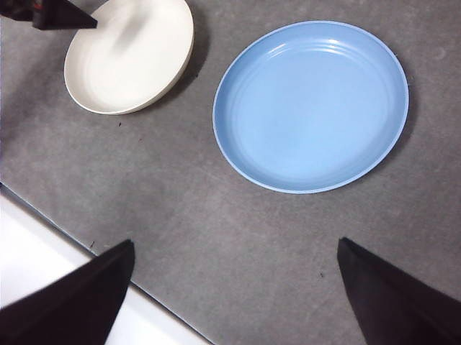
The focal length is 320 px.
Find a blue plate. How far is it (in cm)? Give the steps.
Location: (311, 104)
Edges: (213, 107), (408, 107)
Size in the image = 408 - 213 = 195 px
Real size ~ 19.9 cm
Distance from the camera = focal length * real size / size in the image = 320 * 19.9 / 195 = 32.7 cm
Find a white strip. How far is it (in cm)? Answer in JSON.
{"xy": [29, 255], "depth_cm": 40.9}
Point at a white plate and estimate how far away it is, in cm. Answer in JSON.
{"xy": [130, 54], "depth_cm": 45.9}
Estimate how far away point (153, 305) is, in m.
0.345
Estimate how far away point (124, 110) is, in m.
0.410
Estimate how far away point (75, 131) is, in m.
0.454
